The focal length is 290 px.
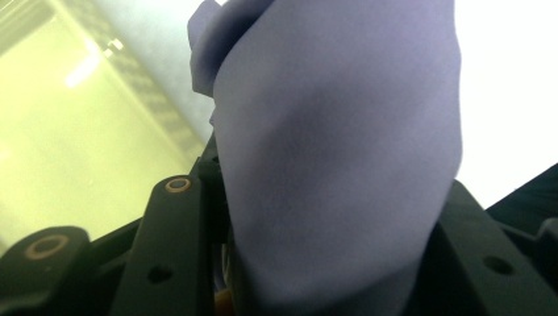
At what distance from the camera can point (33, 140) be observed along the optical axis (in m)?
0.229

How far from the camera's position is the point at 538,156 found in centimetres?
26.4

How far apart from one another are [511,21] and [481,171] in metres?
0.129

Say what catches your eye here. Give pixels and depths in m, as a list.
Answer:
- cloth (336,152): 0.058 m

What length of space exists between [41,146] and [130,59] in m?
0.103

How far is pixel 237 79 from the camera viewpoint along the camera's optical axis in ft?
0.218

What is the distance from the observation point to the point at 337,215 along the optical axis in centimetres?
6.1

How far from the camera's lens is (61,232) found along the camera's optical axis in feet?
0.205

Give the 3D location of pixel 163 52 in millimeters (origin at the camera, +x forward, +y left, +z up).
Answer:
(223, 91, 83)

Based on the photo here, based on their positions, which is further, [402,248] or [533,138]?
[533,138]

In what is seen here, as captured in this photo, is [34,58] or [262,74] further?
[34,58]

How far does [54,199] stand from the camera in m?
0.240

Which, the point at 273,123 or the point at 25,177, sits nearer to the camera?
the point at 273,123

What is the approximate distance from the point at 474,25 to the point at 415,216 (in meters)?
0.248

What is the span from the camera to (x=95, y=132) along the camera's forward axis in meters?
0.231

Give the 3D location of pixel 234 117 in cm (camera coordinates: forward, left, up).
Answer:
(6.7, 1.0, 1.0)

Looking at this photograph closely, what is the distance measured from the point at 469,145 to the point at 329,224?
25.5 centimetres

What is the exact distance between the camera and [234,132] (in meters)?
0.068
